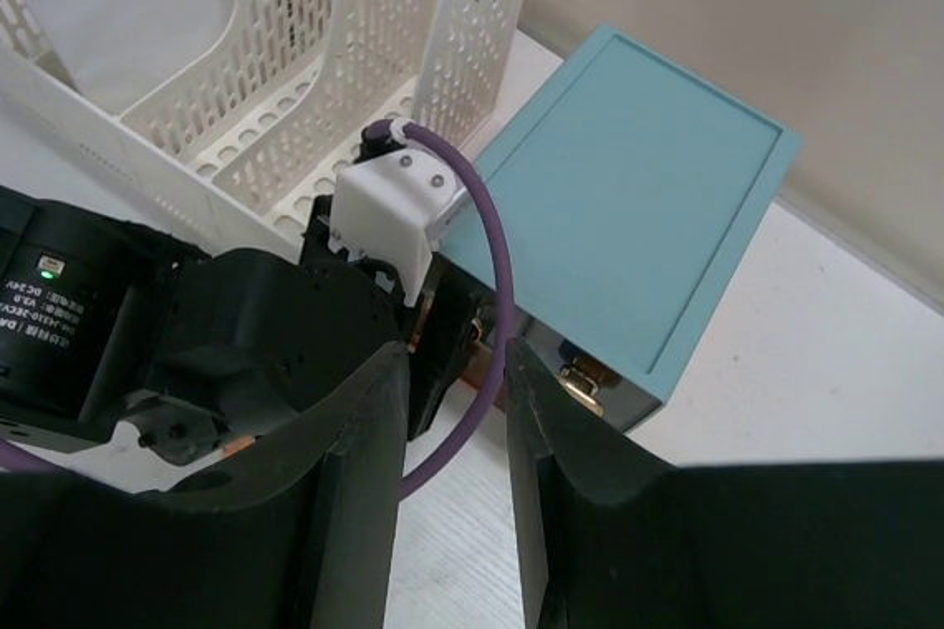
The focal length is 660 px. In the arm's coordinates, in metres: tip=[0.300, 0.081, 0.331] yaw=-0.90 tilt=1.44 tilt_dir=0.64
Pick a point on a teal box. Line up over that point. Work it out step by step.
Teal box: at (633, 177)
Going straight down, the gripper lands at: (386, 563)
Gap right in the picture ≈ 0.129 m
Gap up in the picture ≈ 0.198 m
Picture right, in the arm's axes = (cos(yaw), sin(yaw)) = (cos(-0.90), sin(-0.90)) = (0.622, -0.783)
Picture up, in the arm's axes = (-sin(yaw), cos(yaw)) = (0.783, 0.622)
Move = gap right × picture right + gap up × picture up = 0.129 × (0.622, -0.783) + 0.198 × (0.783, 0.622) = (0.235, 0.022) m
Target = tip + move = (0.300, 0.081) + (0.235, 0.022) = (0.535, 0.103) m
Distance to move = √(0.235² + 0.022²) = 0.236 m
Lined up before the move (within 0.02 m)? 0.236 ≥ 0.02, so no
